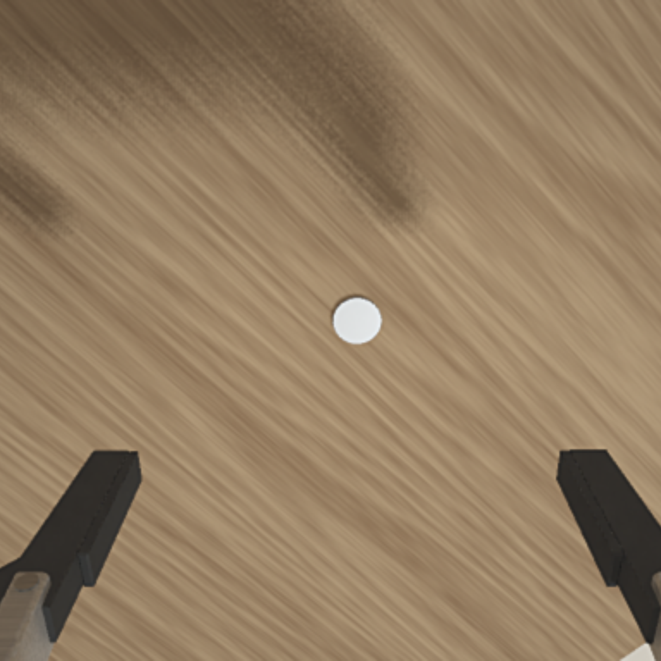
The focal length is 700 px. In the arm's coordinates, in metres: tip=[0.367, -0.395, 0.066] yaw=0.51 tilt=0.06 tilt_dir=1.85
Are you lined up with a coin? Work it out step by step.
Coin: pixel (357, 321)
Where the gripper would land: (343, 340)
Gap right in the image: about 0.005 m
Gap up in the image: about 0.009 m
Image right, in the arm's axes = (cos(yaw), sin(yaw)) = (cos(0.51), sin(0.51)) = (0.873, 0.488)
Image up, in the arm's axes = (-sin(yaw), cos(yaw)) = (-0.488, 0.873)
Move = gap right * image right + gap up * image up = 0.005 * (0.873, 0.488) + 0.009 * (-0.488, 0.873) = (0.000, 0.010) m
Goal = tip + move = (0.367, -0.395) + (0.000, 0.010) = (0.367, -0.385) m
Length of the move = sqrt(0.000^2 + 0.010^2) = 0.010 m
Lined up (within 0.02 m)? 0.010 < 0.02, so yes
